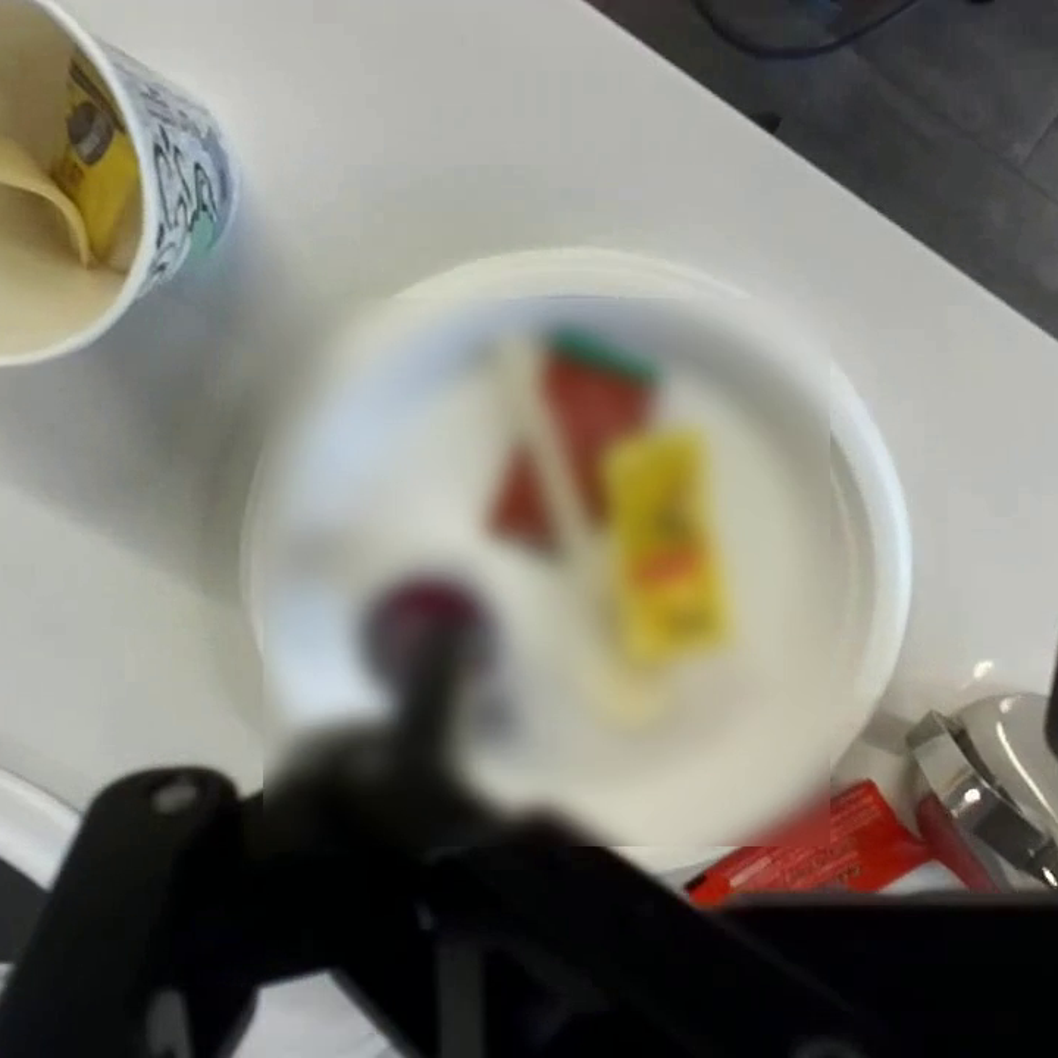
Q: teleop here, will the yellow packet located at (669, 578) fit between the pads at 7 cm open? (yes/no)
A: Yes
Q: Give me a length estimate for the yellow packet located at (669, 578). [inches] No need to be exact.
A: 3 in
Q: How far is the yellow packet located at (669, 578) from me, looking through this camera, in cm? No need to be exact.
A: 38 cm
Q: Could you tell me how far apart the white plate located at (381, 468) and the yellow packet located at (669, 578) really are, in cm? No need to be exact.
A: 11 cm
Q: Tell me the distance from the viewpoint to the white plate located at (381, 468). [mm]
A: 369 mm
